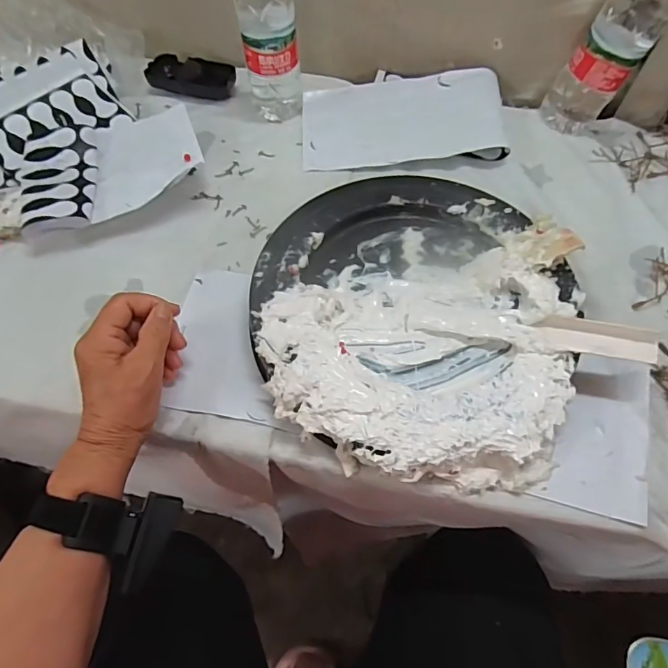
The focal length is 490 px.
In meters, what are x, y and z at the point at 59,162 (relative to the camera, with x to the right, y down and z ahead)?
(-0.291, -0.182, 0.519)

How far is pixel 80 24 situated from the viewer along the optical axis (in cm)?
64.2

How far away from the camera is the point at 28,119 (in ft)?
1.86

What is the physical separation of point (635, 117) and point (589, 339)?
408 millimetres

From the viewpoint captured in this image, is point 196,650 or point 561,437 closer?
point 561,437

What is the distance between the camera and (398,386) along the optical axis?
1.228 ft

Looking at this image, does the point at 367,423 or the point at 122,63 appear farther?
the point at 122,63

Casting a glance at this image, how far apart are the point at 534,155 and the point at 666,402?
300mm

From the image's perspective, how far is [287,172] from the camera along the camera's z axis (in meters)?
0.55

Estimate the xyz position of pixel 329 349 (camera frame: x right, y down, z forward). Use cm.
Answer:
(-0.4, 1.2, 38.7)

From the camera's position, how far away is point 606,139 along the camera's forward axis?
58.4cm

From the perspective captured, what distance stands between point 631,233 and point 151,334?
0.49 meters

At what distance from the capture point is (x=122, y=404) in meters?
0.35

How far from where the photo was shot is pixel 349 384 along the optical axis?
370 millimetres

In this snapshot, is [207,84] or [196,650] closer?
[196,650]

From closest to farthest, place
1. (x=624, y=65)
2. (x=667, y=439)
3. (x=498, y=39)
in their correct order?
1. (x=667, y=439)
2. (x=624, y=65)
3. (x=498, y=39)

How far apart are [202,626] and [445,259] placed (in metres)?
0.47

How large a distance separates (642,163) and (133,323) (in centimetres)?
58.0

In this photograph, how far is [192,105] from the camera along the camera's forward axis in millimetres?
605

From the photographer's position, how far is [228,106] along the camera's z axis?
608 millimetres

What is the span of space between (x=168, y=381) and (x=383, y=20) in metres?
0.49

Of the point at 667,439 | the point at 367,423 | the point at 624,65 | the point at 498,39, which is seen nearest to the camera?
the point at 367,423

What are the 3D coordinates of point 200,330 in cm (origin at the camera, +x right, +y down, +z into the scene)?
(-12.2, -0.3, 44.4)
